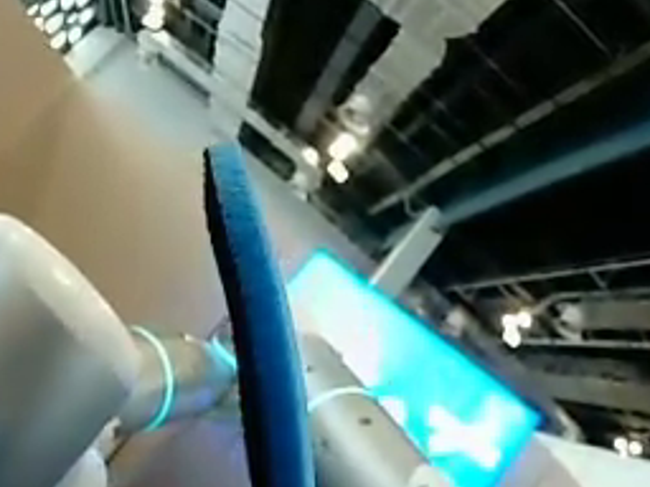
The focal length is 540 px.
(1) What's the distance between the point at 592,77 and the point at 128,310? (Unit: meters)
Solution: My estimate is 3.954 meters.
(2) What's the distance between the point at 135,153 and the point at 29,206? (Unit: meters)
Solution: My estimate is 0.564 meters.
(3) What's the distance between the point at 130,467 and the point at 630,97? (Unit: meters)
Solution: My estimate is 4.369 meters.
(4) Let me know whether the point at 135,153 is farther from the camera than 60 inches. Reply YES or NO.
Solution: YES
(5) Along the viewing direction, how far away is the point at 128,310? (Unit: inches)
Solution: Depth: 86.1 inches.
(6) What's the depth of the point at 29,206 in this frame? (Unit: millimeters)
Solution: It's about 2232 millimeters away.
